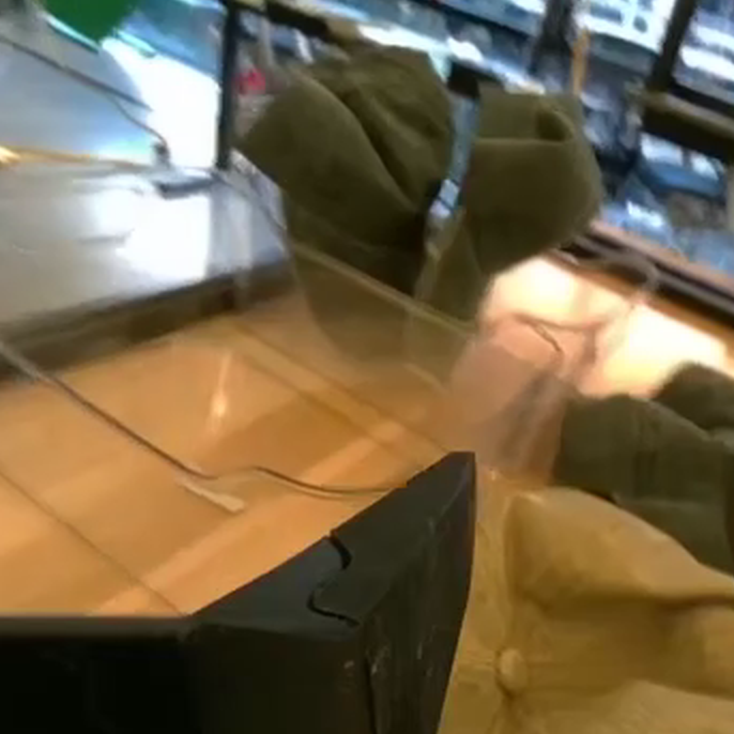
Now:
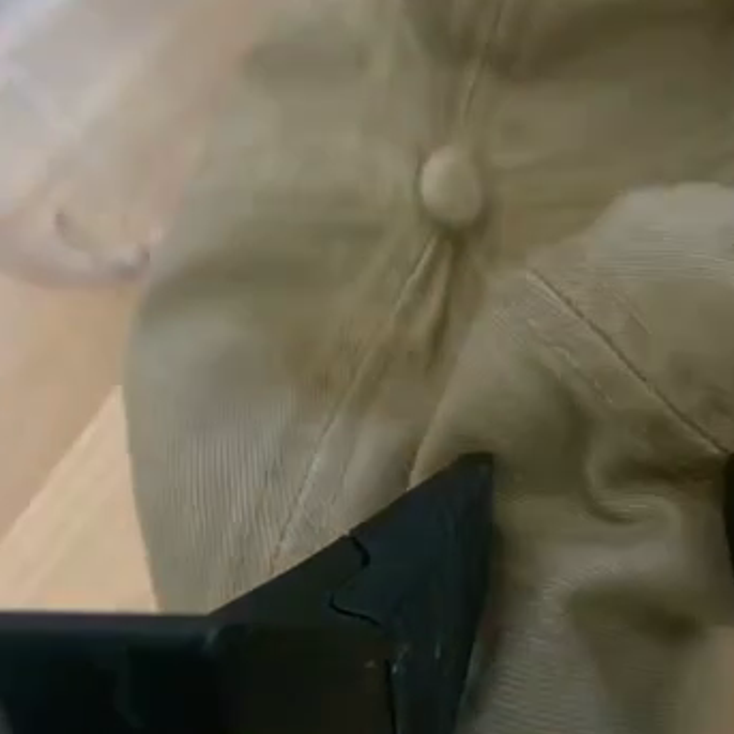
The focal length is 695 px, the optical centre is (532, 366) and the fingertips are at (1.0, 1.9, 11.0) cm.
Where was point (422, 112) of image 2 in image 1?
[505, 627]
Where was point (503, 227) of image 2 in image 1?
[528, 689]
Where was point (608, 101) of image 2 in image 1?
[595, 638]
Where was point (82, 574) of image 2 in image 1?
out of view
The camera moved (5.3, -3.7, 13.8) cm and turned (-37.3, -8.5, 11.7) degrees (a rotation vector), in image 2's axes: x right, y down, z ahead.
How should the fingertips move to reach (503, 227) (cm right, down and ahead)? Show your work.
In image 1: (528, 689)
Lens distortion: small
With the camera's turn undone = (528, 689) rotated by (37.3, 8.5, -11.7) degrees = (648, 200)
Disparity in x = 648 - 503 = 145 px
Pixels from centre = 648 - 532 = 116 px
Depth = (focal length × move right - pixels from centre × move ahead) / disparity = (695 × 5.3 - 116 × 13.8) / 145 = (3683.5 - 1600.8) / 145 = 2082.7 / 145 = 14.4 cm
Right of the camera = (x - centre x) × depth / focal length = (503 - 532) × 14.4 / 695 = -0.6 cm
Down from the camera = (y - centre y) × depth / focal length = (227 - 366) × 14.4 / 695 = -2.9 cm
Offset = (right, down, depth) - fingertips = (-0.6, -2.9, 14.4) - (1.0, 1.9, 11.0) = (-1.6, -4.8, 3.4) cm
Would closing now pinch that exact spot? no
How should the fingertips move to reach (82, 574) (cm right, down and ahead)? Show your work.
In image 1: out of view, so can't triangulate
Depth ≈ 13.2 cm
Right of the camera ≈ -8.7 cm
Down from the camera ≈ 4.0 cm
Offset = (right, down, depth) - fingertips = (-8.7, 4.0, 13.2) - (1.0, 1.9, 11.0) = (-9.7, 2.1, 2.2) cm
Would closing now pinch that exact spot? no
